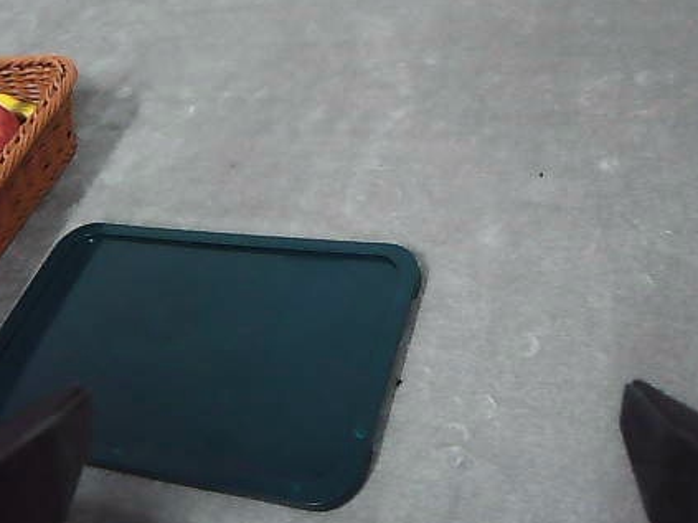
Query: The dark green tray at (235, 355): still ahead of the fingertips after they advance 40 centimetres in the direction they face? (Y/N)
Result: N
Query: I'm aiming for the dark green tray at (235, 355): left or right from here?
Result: That's left.
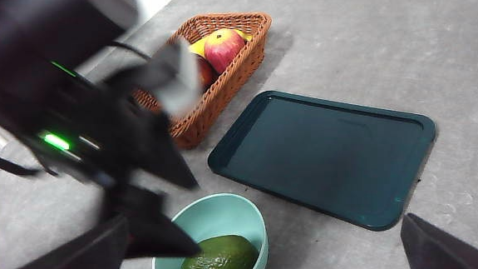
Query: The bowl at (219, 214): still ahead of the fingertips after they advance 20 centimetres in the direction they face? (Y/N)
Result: Y
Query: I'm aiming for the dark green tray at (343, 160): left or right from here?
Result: That's right.
